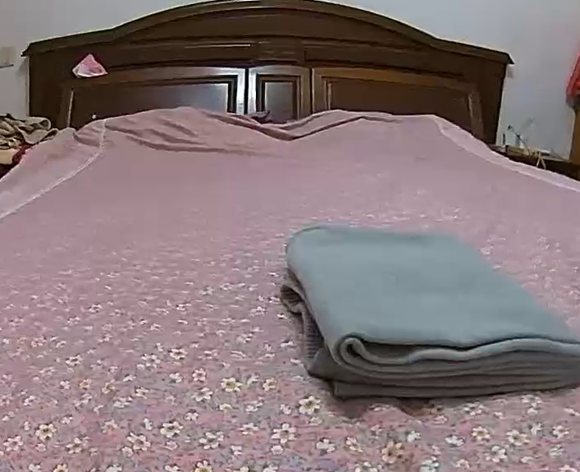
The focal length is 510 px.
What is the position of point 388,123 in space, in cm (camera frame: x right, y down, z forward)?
(32.2, -39.6, 170.5)

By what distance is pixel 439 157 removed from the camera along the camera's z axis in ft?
4.145

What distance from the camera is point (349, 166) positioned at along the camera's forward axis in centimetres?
96.2

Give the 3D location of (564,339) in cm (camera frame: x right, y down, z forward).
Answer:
(13.6, 4.8, 22.1)

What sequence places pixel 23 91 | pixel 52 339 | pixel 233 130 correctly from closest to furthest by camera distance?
pixel 52 339 → pixel 233 130 → pixel 23 91

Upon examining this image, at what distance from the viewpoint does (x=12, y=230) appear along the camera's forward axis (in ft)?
1.811

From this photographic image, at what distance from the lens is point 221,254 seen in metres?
0.415

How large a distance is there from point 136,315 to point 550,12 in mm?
2527

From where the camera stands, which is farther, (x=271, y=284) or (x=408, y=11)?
(x=408, y=11)

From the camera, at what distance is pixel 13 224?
1.891 feet

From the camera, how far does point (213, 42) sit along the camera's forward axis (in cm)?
193.2

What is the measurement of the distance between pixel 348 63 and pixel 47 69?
1.233m

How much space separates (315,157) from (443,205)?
47.4 centimetres

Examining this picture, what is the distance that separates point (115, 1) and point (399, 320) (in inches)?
82.92

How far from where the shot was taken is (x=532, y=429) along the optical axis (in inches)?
7.35

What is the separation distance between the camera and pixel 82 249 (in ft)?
1.464

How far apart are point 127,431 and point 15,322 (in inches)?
6.23

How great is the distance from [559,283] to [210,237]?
308mm

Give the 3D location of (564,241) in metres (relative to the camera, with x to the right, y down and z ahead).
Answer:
(0.287, -0.004, 0.480)

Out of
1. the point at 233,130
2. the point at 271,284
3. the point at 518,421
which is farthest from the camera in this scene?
the point at 233,130

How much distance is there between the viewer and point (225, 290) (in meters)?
0.338

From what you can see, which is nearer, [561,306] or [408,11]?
[561,306]

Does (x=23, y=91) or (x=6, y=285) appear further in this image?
(x=23, y=91)
